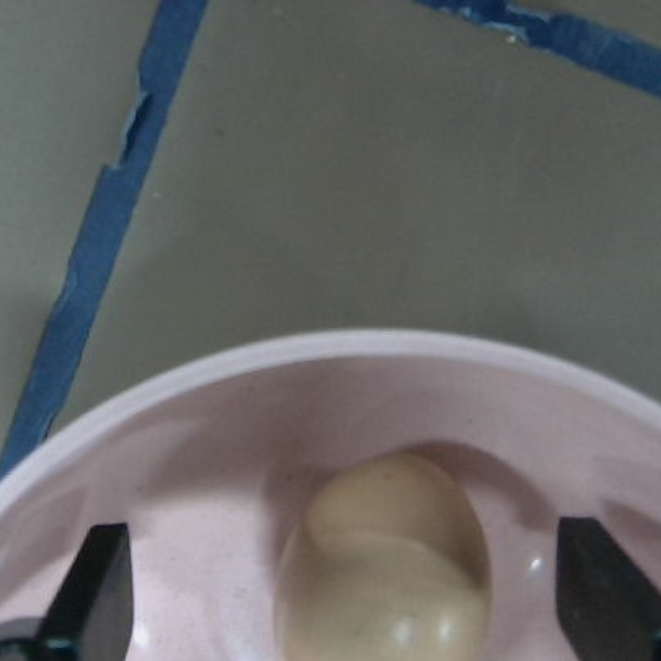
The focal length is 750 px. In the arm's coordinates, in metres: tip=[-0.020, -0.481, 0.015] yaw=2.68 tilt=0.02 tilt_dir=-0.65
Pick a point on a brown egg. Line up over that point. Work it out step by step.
Brown egg: at (382, 567)
Going straight down, the gripper lands at: (338, 545)
Error right in the image ≈ 0.007 m
Error up in the image ≈ 0.004 m
Image right, in the arm's axes = (cos(yaw), sin(yaw)) = (cos(2.68), sin(2.68)) = (-0.895, 0.445)
Image up, in the arm's axes = (-sin(yaw), cos(yaw)) = (-0.445, -0.895)
Move = error right × image right + error up × image up = 0.007 × (-0.895, 0.445) + 0.004 × (-0.445, -0.895) = (-0.008, 0.000) m
New position = tip + move = (-0.020, -0.481) + (-0.008, 0.000) = (-0.028, -0.481) m
Distance to move = √((-0.008)² + 0.000²) = 0.008 m
Lined up already (within 0.02 m)? 0.008 < 0.02, so yes
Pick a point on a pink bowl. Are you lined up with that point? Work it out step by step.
Pink bowl: at (209, 434)
Going straight down, the gripper lands at: (338, 545)
Error right in the image ≈ -0.028 m
Error up in the image ≈ 0.022 m
Image right, in the arm's axes = (cos(yaw), sin(yaw)) = (cos(2.68), sin(2.68)) = (-0.895, 0.445)
Image up, in the arm's axes = (-sin(yaw), cos(yaw)) = (-0.445, -0.895)
Move = error right × image right + error up × image up = -0.028 × (-0.895, 0.445) + 0.022 × (-0.445, -0.895) = (0.015, -0.032) m
New position = tip + move = (-0.020, -0.481) + (0.015, -0.032) = (-0.005, -0.513) m
Distance to move = √(0.015² + (-0.032)²) = 0.035 m
Lined up (within 0.02 m)? 0.035 ≥ 0.02, so no
